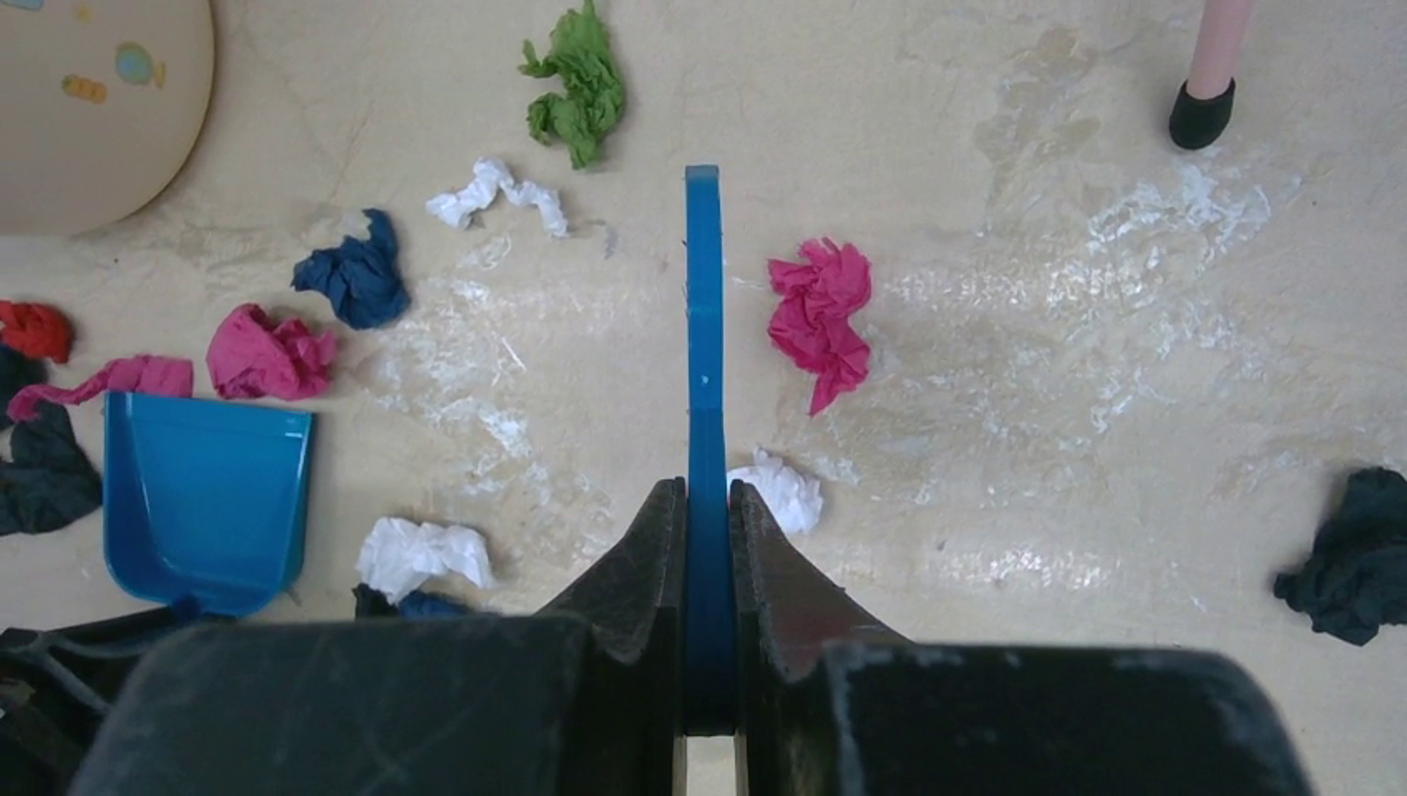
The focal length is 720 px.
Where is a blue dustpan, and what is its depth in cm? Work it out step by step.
Location: (208, 460)
Edges: (195, 601), (210, 401)
Apparent size = √((210 − 195)² + (601 − 401)²) = 201 px
Actual size ≈ 11.5 cm
Distance from the camera = focal length × actual size / apparent size = 720 × 11.5 / 201 = 41.2 cm
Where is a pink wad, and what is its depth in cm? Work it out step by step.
Location: (823, 286)
Edges: (819, 241), (819, 410)
Apparent size = 410 − 241 = 169 px
Actual size ≈ 7.3 cm
Distance from the camera = focal length × actual size / apparent size = 720 × 7.3 / 169 = 31.1 cm
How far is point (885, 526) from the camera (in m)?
0.330
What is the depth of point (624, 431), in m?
0.351
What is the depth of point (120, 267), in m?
0.402
